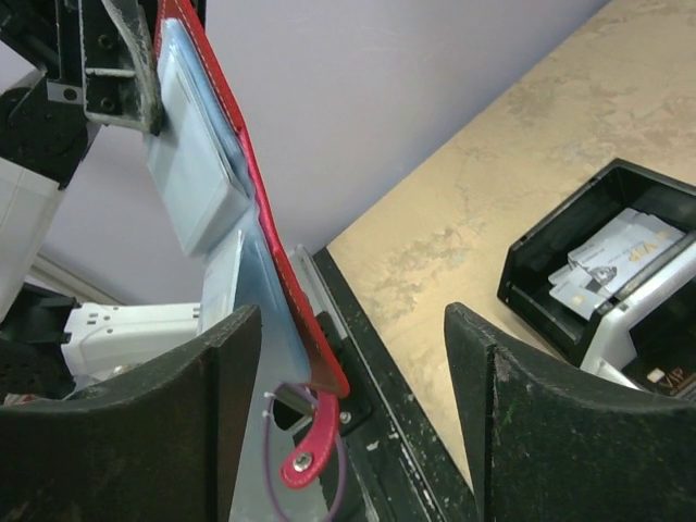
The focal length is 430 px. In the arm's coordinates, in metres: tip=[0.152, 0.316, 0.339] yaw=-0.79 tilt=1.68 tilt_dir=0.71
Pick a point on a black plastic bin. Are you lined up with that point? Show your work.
Black plastic bin: pixel (535, 306)
Where the gripper would land if lowered straight down: below the picture
Gap right in the picture ≈ 0.034 m
Gap up in the picture ≈ 0.179 m
Picture right, in the arm's axes = (cos(yaw), sin(yaw)) = (cos(-0.79), sin(-0.79)) = (0.704, -0.710)
Picture up, in the arm's axes = (-sin(yaw), cos(yaw)) = (0.710, 0.704)
Move = gap right × picture right + gap up × picture up = 0.034 × (0.704, -0.710) + 0.179 × (0.710, 0.704) = (0.151, 0.102) m
New position = tip + move = (0.152, 0.316) + (0.151, 0.102) = (0.303, 0.418) m
Distance to move = √(0.151² + 0.102²) = 0.182 m
Lined up (within 0.02 m)? 0.182 ≥ 0.02, so no
